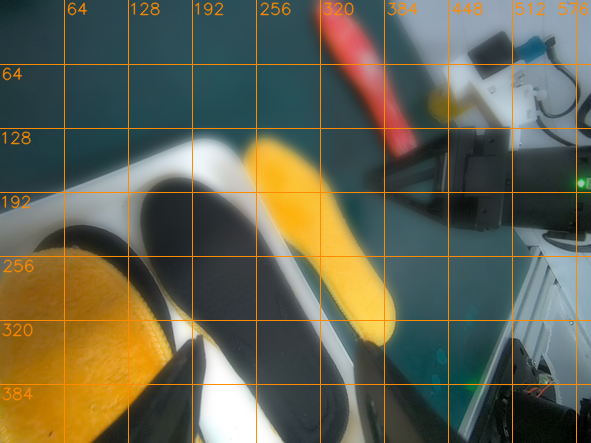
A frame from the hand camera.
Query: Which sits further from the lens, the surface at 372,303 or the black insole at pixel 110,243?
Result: surface at 372,303
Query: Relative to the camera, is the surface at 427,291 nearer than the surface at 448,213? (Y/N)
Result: N
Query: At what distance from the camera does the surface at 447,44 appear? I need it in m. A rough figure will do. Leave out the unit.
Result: 0.40
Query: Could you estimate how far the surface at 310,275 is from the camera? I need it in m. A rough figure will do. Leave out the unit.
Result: 0.24
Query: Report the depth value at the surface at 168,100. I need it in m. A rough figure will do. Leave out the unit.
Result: 0.21
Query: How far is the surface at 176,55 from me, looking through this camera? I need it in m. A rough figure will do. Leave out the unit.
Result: 0.22
